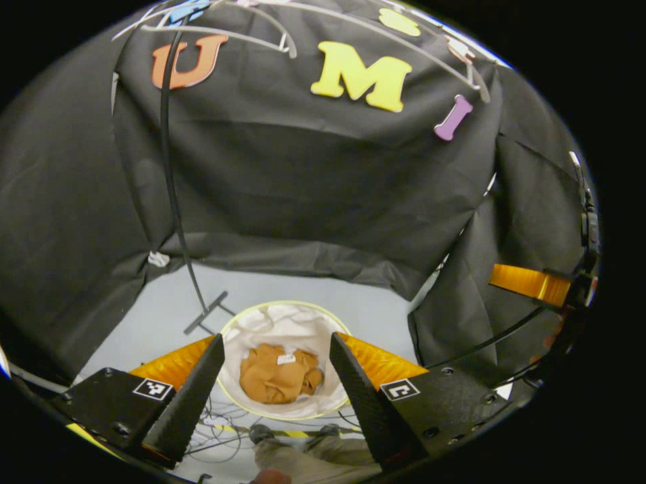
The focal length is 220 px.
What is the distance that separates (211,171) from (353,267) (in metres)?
0.962

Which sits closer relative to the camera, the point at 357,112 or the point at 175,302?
the point at 357,112

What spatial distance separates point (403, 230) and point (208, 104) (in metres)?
1.014

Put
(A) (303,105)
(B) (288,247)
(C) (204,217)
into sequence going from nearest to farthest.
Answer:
(A) (303,105), (C) (204,217), (B) (288,247)

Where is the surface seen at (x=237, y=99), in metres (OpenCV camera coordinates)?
(-0.233, -0.512, 0.492)

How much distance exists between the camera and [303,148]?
666 millimetres

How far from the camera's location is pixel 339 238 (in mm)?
1055

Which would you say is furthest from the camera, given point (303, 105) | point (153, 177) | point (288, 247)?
point (288, 247)

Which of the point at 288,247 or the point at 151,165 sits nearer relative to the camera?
the point at 151,165

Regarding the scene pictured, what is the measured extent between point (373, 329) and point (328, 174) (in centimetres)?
96.8

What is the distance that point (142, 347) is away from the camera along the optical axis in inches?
27.32

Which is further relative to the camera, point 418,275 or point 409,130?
point 418,275

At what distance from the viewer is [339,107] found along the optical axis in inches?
21.76

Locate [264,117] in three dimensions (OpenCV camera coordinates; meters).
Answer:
(-0.160, -0.447, 0.556)

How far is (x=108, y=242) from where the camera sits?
0.616 m

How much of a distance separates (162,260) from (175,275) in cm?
16.0

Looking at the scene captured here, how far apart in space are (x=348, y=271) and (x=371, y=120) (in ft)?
3.126

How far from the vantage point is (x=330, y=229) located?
3.273 ft

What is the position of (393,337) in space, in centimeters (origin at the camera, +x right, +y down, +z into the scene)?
(44.4, 62.2, 110.7)

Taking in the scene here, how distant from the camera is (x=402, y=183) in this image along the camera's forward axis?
2.646ft

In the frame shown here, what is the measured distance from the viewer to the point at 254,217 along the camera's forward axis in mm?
908

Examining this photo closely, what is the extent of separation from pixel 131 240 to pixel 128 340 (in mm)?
648

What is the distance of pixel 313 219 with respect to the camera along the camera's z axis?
939 millimetres
